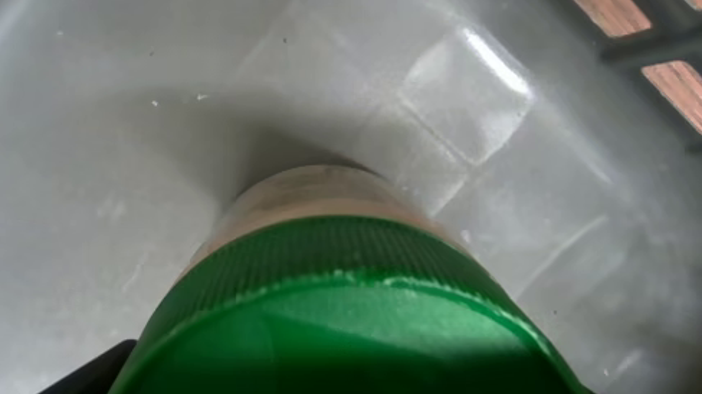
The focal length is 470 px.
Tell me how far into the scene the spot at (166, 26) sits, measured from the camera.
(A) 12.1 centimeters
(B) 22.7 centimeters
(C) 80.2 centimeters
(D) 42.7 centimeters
A
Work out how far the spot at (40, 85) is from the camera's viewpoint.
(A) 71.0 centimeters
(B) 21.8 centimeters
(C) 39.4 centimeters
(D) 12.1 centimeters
D
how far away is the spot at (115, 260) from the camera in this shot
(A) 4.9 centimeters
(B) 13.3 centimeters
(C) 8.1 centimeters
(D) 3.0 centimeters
B
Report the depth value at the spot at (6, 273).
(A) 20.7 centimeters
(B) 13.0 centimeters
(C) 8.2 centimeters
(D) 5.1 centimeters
B
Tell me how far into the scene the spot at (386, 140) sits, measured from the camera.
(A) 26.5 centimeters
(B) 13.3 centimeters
B
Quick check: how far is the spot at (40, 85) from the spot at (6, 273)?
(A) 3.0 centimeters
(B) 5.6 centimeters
B
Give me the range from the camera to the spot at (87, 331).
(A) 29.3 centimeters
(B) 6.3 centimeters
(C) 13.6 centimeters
C
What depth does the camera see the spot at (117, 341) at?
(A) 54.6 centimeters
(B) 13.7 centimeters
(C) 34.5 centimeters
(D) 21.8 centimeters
B
